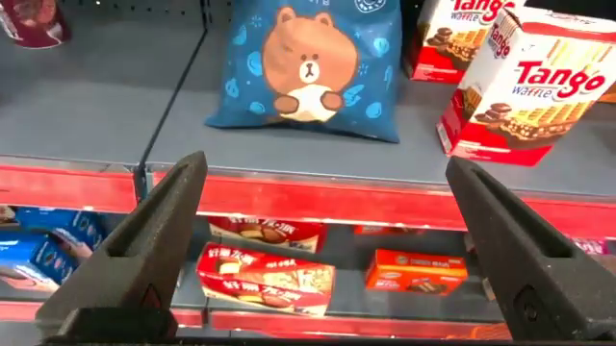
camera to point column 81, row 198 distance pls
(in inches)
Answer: Approx. 12.2in.
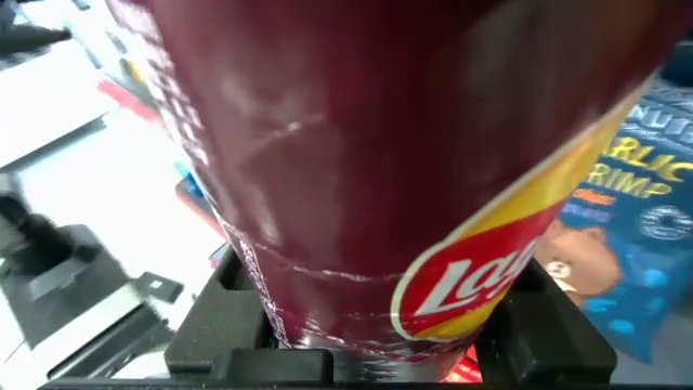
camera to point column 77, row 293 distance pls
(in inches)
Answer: Approx. 19.2in.
